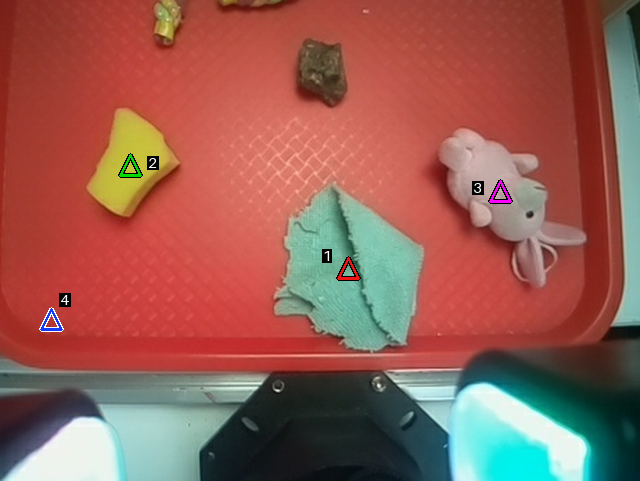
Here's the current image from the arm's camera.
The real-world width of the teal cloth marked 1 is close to 9.2 centimeters.
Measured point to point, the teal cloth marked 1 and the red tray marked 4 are 19.7 centimeters apart.
